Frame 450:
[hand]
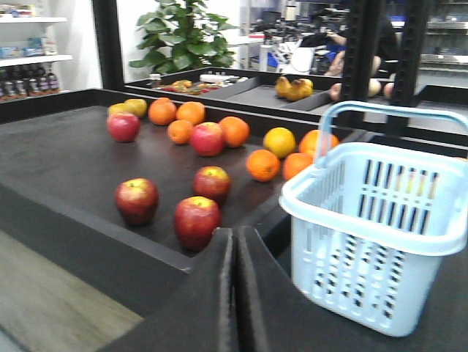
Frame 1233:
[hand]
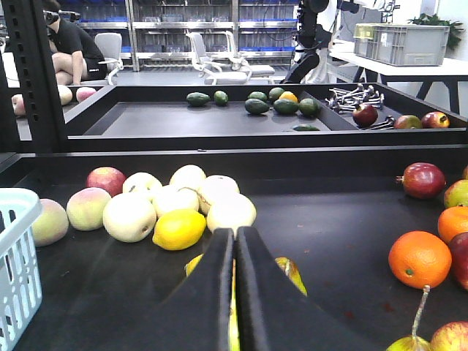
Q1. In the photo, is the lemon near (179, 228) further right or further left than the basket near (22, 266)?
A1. Right

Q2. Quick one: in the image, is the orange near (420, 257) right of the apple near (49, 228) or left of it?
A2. Right

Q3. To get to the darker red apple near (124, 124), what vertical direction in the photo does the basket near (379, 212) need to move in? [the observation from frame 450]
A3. Up

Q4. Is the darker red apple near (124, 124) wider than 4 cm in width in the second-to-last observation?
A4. Yes

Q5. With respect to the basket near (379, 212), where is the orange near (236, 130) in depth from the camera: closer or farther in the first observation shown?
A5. Farther

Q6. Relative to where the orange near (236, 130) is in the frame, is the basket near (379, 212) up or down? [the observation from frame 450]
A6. Down

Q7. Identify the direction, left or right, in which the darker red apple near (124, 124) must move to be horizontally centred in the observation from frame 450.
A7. Right

